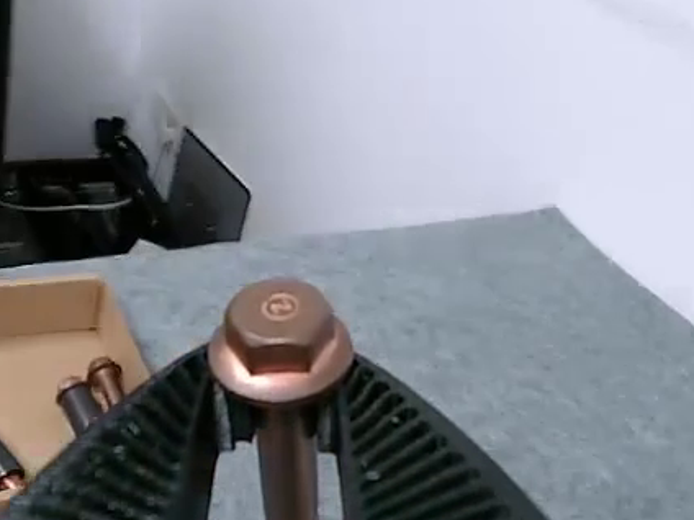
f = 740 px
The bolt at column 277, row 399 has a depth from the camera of 0.111m.
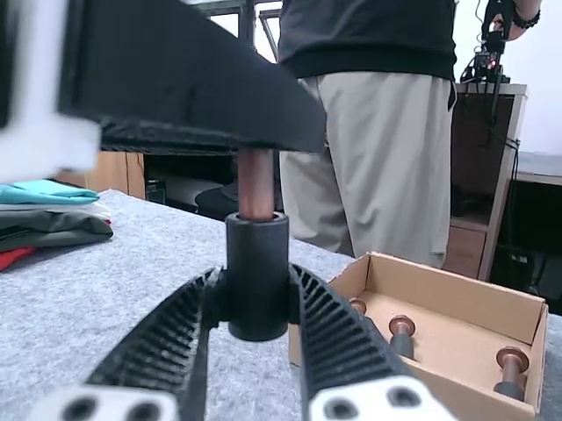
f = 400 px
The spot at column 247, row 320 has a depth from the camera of 0.123m.
